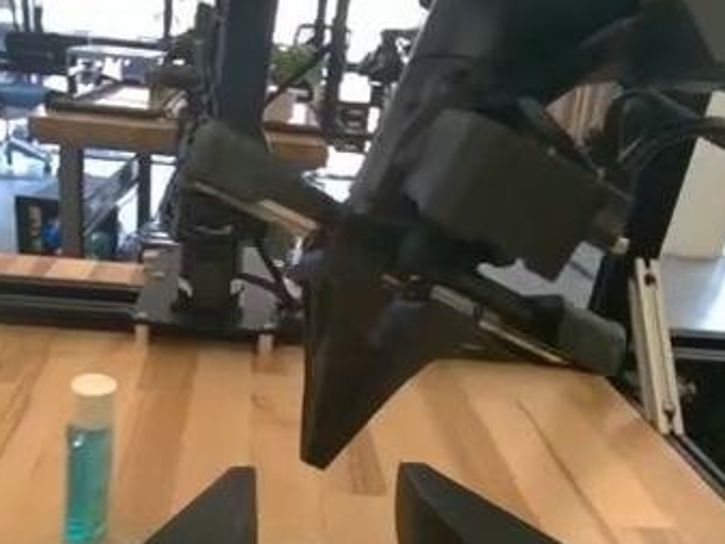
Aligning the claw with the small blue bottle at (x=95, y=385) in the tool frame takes 96 millimeters to the left and 74 millimeters down.
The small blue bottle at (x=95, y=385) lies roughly 250 millimeters from the fingertips.
